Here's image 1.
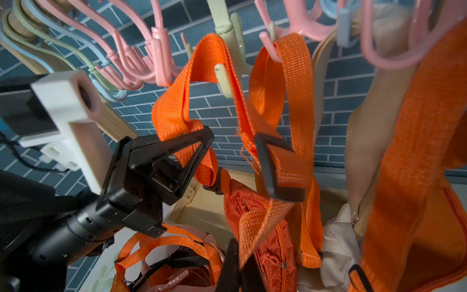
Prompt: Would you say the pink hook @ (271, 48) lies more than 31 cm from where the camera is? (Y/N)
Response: N.

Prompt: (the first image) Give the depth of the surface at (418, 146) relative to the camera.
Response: Roughly 10.7 cm.

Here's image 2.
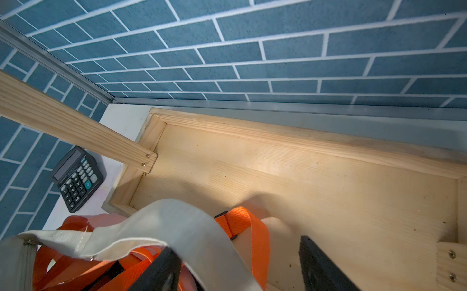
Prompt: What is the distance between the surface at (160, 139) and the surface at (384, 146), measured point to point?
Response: Roughly 43.6 cm.

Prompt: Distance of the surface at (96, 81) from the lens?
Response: Roughly 54.6 cm.

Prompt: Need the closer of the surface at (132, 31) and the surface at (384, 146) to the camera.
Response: The surface at (384, 146).

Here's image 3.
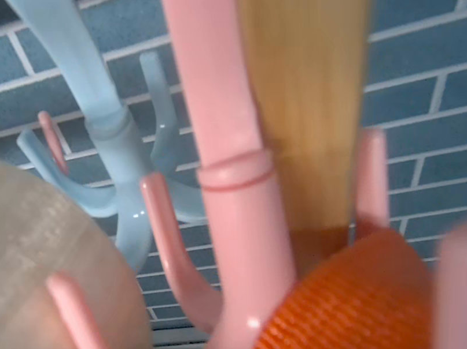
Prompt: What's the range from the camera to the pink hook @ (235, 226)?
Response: Roughly 6.6 cm.

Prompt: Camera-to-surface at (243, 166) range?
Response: Roughly 6.5 cm.

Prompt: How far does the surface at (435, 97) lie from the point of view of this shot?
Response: Roughly 37.3 cm.

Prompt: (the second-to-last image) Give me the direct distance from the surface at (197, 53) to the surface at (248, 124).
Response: Roughly 16.0 cm.

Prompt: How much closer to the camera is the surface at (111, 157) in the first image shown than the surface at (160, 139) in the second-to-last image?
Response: 25.5 cm.

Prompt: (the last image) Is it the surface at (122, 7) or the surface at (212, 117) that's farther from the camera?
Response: The surface at (122, 7).

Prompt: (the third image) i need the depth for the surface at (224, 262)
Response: Roughly 6.8 cm.

